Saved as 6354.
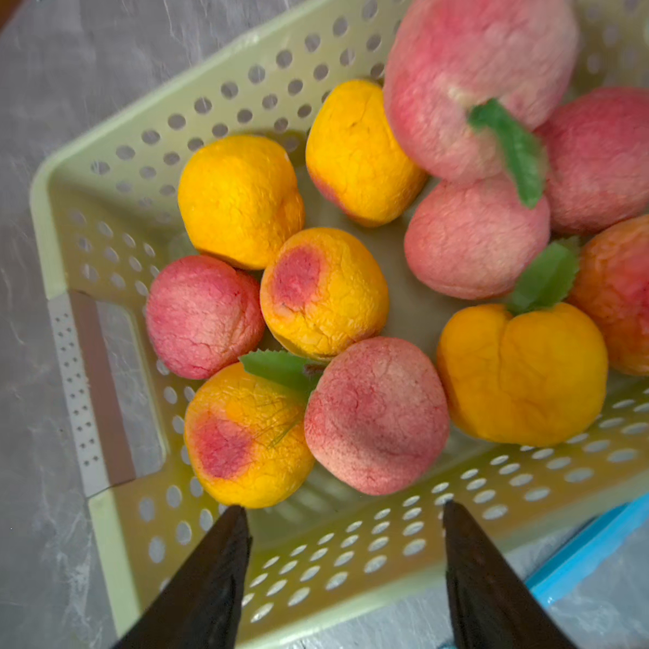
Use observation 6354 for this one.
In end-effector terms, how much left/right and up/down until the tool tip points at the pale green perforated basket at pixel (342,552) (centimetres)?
left: 0.2 and down: 5.9
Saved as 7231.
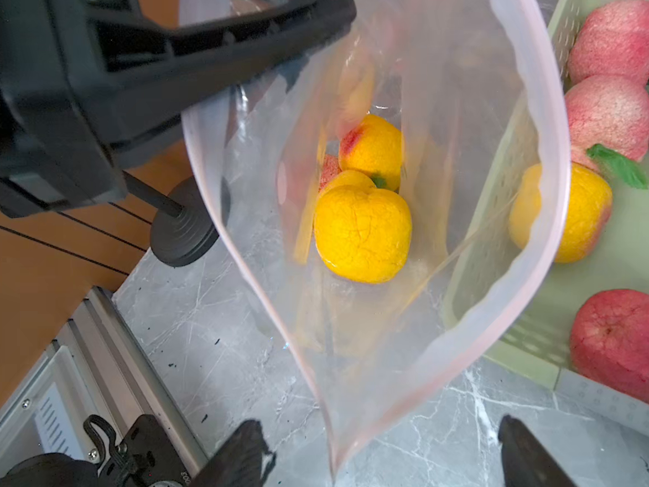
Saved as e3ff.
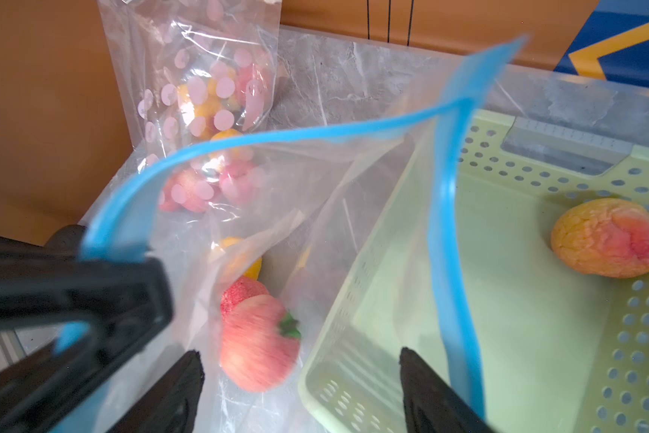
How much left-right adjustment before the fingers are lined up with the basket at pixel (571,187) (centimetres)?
right: 26.2
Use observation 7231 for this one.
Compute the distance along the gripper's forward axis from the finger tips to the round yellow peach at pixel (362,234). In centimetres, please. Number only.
14.1
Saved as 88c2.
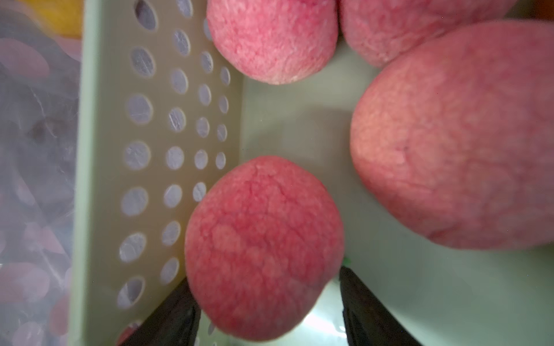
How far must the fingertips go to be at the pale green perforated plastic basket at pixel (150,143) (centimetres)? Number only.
7.8
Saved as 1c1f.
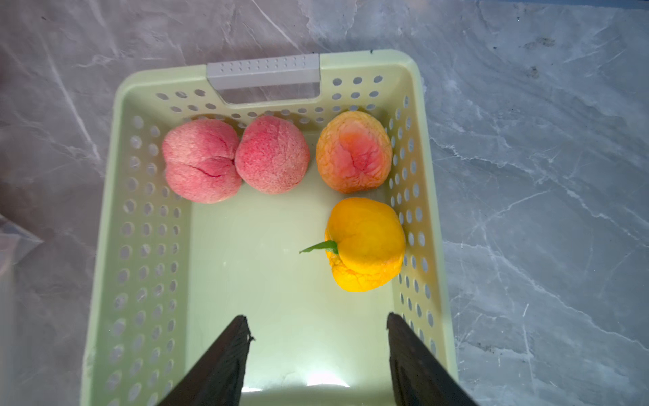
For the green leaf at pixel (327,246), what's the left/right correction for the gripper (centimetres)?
right: 0.6
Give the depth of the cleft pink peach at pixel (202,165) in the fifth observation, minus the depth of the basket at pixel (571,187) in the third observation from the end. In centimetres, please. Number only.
-7.0
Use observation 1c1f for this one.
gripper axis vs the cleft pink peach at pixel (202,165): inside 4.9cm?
no
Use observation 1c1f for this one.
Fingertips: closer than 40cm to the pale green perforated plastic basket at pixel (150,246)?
yes
